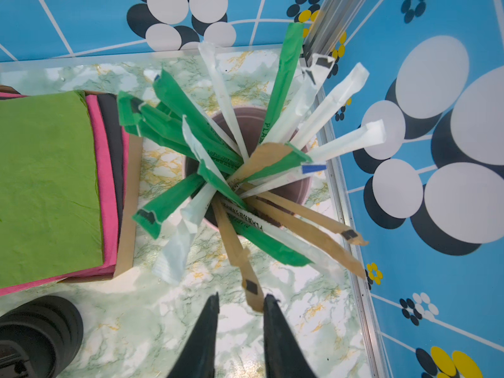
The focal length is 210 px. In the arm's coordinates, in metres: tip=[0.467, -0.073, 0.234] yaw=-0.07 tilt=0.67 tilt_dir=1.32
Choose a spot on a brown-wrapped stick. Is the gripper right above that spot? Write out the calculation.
Brown-wrapped stick: at (306, 231)
Spot straight below the gripper: (216, 252)
Error right in the image ≈ 0.047 m
Error up in the image ≈ 0.030 m
Image right, in the arm's axes = (cos(yaw), sin(yaw)) = (cos(-0.07), sin(-0.07)) = (0.998, -0.070)
Image up, in the arm's axes = (-sin(yaw), cos(yaw)) = (0.070, 0.998)
Move = error right × image right + error up × image up = 0.047 × (0.998, -0.070) + 0.030 × (0.070, 0.998) = (0.049, 0.027) m
New position = tip + move = (0.467, -0.073) + (0.049, 0.027) = (0.516, -0.046) m
Length of the move = √(0.049² + 0.027²) = 0.056 m
Lined up (within 0.02 m)? 0.056 ≥ 0.02, so no
